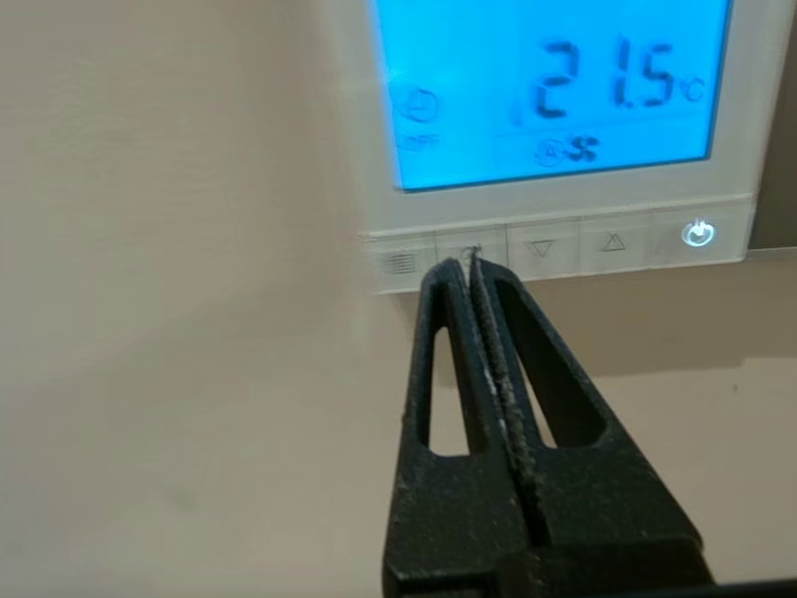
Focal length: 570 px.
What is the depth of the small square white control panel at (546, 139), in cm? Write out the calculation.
Physical size ≈ 8.0 cm
Opposite edges: (355, 139), (767, 139)
Size in the image = 767 − 355 = 412 px
Depth = focal length × physical size ÷ size in the image = 570 × 8.0 ÷ 412 = 11.1 cm
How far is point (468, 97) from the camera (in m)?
0.11
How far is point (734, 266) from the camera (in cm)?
14.1
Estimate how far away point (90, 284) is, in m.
0.15
